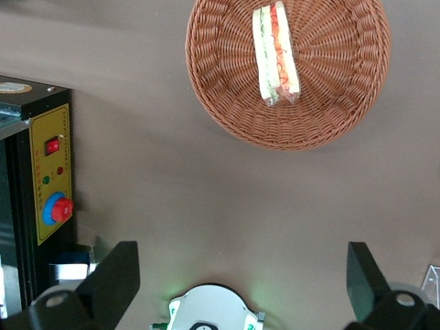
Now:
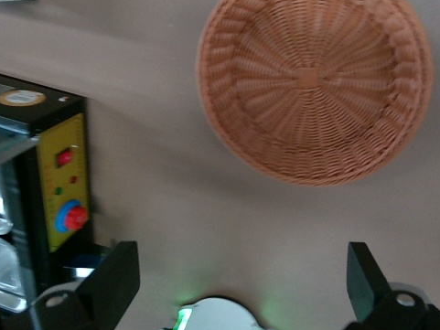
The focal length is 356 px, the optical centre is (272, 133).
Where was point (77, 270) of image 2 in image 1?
[60, 266]
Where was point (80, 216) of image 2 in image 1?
[67, 207]
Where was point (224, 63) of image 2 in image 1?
[210, 43]
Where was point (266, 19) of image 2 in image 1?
[246, 2]
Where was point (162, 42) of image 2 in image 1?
[149, 30]
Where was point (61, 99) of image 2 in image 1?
[49, 89]
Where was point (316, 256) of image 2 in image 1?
[301, 227]
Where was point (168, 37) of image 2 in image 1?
[155, 24]
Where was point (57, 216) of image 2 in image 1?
[44, 206]
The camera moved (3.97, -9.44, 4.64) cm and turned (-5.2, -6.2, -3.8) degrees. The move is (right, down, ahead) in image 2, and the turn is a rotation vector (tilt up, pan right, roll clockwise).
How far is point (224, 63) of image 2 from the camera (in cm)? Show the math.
In image 1: (210, 43)
Lens distortion: small
Without the rotation = (210, 43) rotated by (5.2, 6.2, 3.8) degrees = (255, 6)
Shift in y = 6 - 63 = -57 px
Pixels from centre = 6 - 133 = -127 px
Depth = (focal length × move down - pixels from centre × move ahead) / shift = (356 × (-9.44) - (-127) × 4.64) / (-57) = (-3360.64 - (-589.28)) / (-57) = -2771.36 / (-57) = 48.6 cm
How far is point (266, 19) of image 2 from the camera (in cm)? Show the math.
In image 1: (246, 2)
Lens distortion: small
Without the rotation = (246, 2) rotated by (5.2, 6.2, 3.8) degrees = (294, -36)
Shift in y = -36 - 19 = -55 px
Pixels from centre = -36 - 133 = -169 px
Depth = (focal length × move down - pixels from centre × move ahead) / shift = (356 × (-9.44) - (-169) × 4.64) / (-55) = (-3360.64 - (-784.16)) / (-55) = -2576.48 / (-55) = 46.8 cm
